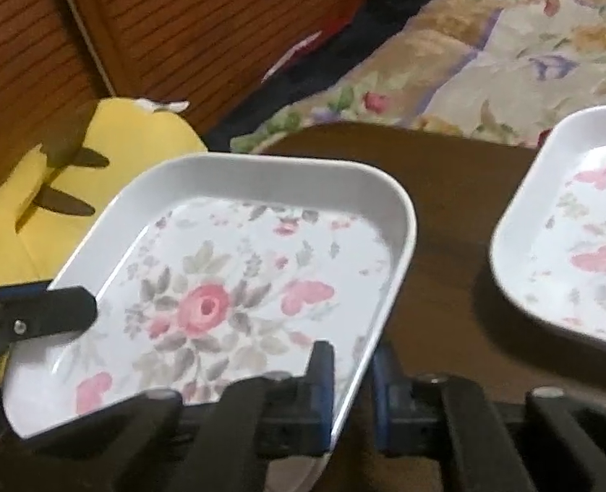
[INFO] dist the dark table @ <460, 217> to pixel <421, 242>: 0.024 m
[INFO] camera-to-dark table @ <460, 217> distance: 0.251 m
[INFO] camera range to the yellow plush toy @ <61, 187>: 0.584 m
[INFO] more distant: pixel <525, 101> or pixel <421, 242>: pixel <525, 101>
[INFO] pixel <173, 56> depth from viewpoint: 0.779 m
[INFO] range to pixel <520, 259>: 0.211 m
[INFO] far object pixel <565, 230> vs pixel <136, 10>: pixel <136, 10>
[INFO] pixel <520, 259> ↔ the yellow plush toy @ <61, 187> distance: 0.536 m
